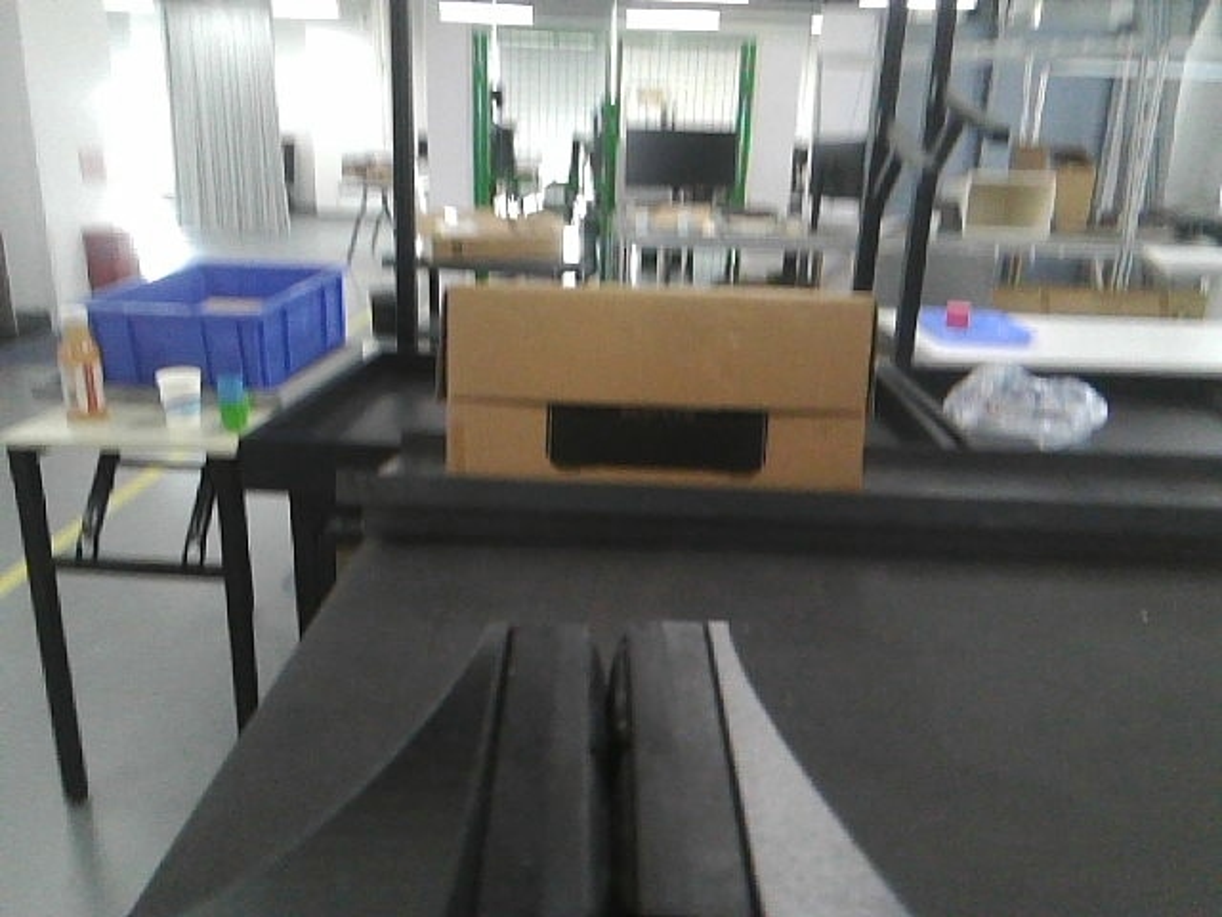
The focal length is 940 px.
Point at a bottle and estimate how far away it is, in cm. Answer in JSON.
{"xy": [79, 348], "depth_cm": 154.0}
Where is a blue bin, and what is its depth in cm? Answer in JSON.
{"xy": [252, 319], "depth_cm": 161.4}
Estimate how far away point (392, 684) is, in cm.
79.9
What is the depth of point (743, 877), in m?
0.069
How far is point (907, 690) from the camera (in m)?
0.812
